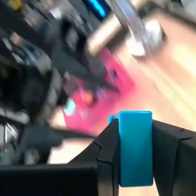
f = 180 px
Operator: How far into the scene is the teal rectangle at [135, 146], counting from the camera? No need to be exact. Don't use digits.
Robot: eighty-five millimetres
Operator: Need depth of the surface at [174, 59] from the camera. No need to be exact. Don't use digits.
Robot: four hundred ninety-one millimetres
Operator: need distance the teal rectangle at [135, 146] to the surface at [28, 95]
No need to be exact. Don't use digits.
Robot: one hundred fifty-seven millimetres
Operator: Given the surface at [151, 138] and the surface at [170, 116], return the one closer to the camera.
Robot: the surface at [151, 138]
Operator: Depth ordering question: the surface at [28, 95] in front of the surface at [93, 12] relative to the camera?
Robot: yep
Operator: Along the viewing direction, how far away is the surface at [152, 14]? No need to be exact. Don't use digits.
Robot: six hundred thirty-six millimetres
